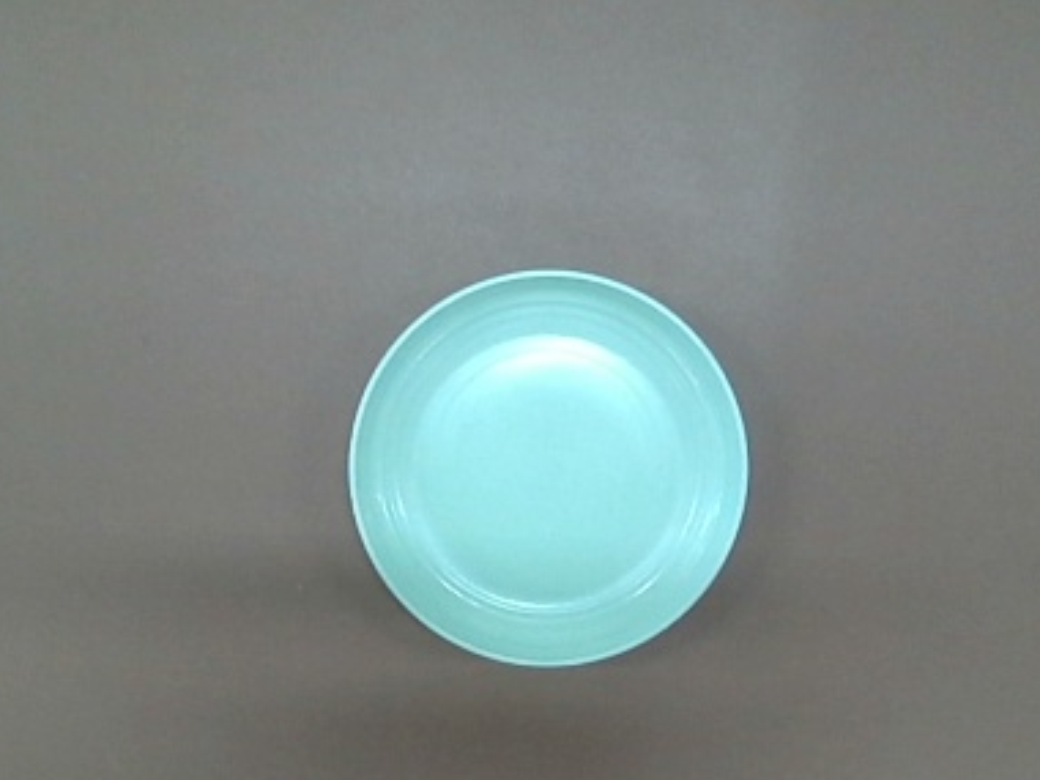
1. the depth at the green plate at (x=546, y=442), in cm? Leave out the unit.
54.3
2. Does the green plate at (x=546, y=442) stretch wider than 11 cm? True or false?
true
